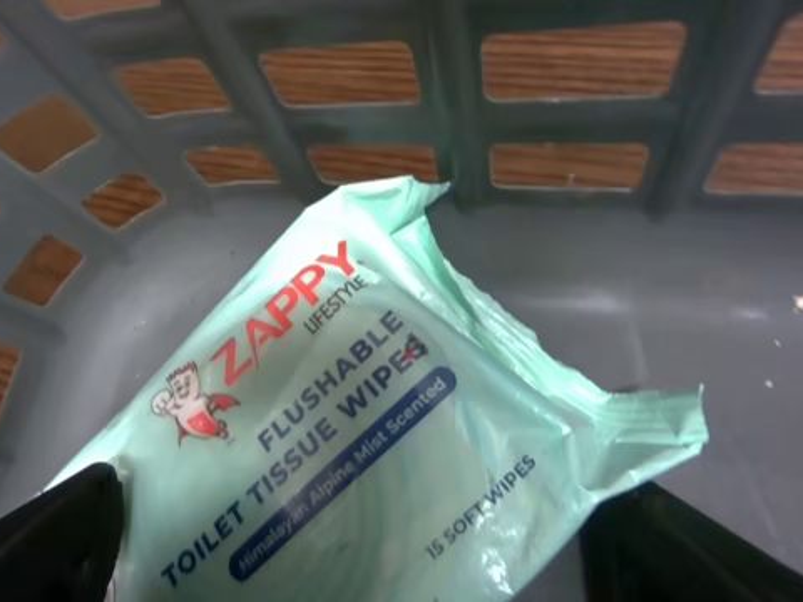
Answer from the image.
fingertip move to the teal packet (cm; positive means right and up and forward) = (0.4, 0.9, 0.1)
